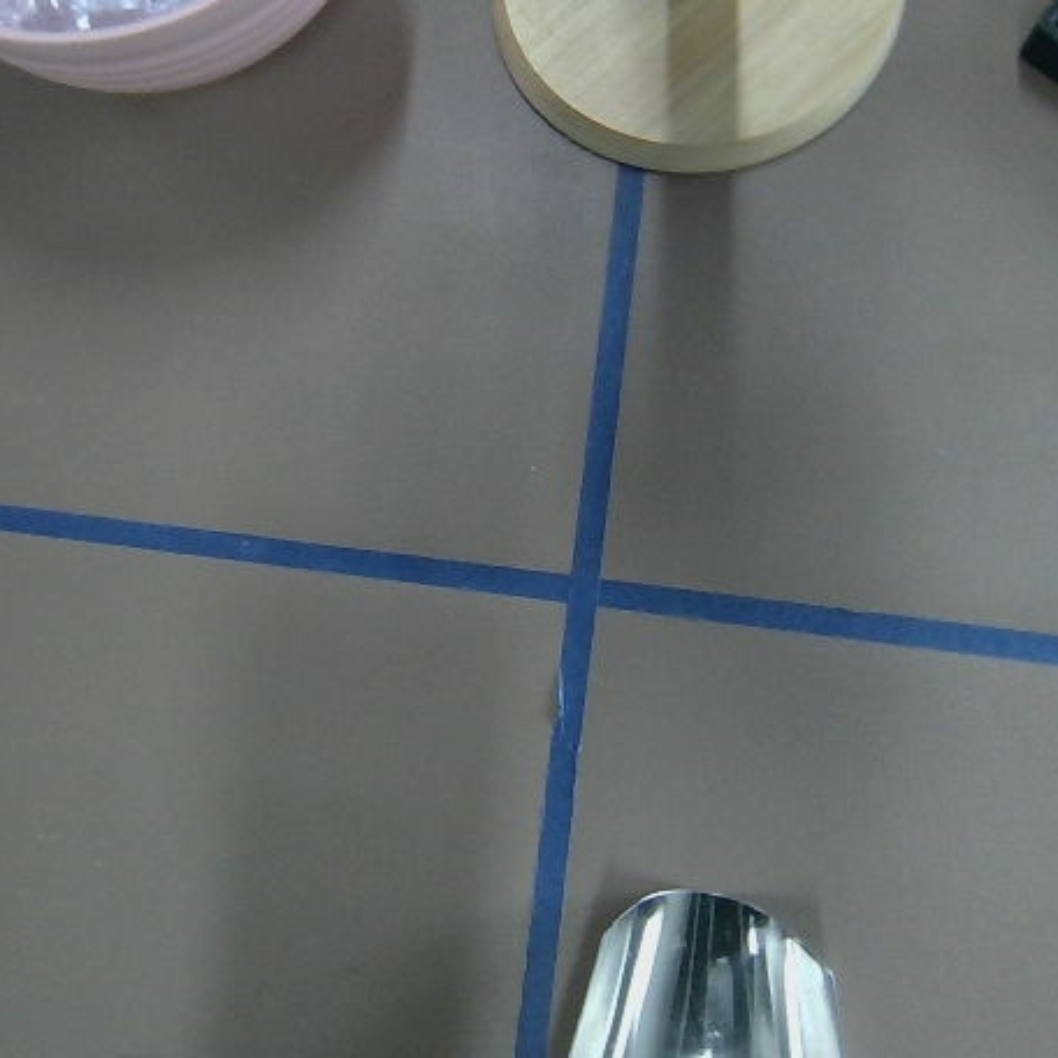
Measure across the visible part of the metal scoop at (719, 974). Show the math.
Actual span ≈ 7.5 cm
Edges: (592, 974), (831, 974)
Apparent span = 831 - 592 = 239 px
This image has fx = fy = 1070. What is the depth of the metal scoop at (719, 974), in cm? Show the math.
Depth = focal length × actual span / apparent span = 1070 × 7.5 / 239 = 33.6 cm
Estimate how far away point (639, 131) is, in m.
0.389
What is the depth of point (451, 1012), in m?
0.360
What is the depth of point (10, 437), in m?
0.412
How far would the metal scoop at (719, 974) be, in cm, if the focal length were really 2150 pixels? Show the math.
Depth = focal length × actual span / apparent span = 2150 × 7.5 / 239 = 67.5 cm
